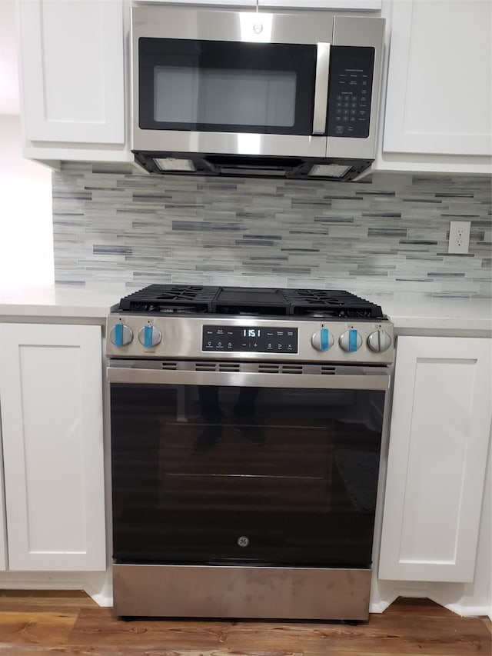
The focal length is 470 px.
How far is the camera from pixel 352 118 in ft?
4.38

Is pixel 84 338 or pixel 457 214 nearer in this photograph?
pixel 84 338

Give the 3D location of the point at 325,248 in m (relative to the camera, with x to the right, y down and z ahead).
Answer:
(0.30, -0.30, 1.74)

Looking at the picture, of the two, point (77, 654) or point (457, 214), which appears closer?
point (77, 654)

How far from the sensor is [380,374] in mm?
1258

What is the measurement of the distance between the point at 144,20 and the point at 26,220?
3.88 meters

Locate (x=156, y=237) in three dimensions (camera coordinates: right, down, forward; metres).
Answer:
(-0.33, -0.34, 1.72)

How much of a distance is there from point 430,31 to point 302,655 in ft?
5.87

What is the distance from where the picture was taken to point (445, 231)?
1.74 metres

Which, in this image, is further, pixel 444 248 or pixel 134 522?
pixel 444 248

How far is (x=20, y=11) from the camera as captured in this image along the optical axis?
131cm

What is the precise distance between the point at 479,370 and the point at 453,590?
2.39 ft

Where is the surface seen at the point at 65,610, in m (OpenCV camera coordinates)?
(-0.55, 0.86, 1.42)

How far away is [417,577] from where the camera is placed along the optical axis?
1.41 meters

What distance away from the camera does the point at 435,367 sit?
4.33 ft

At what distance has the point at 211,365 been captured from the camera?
124 cm

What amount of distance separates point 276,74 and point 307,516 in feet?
4.13

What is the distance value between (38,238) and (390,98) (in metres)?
4.14

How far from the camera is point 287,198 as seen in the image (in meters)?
1.71

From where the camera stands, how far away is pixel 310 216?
1.72 m

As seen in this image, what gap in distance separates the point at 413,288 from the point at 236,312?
0.80 meters
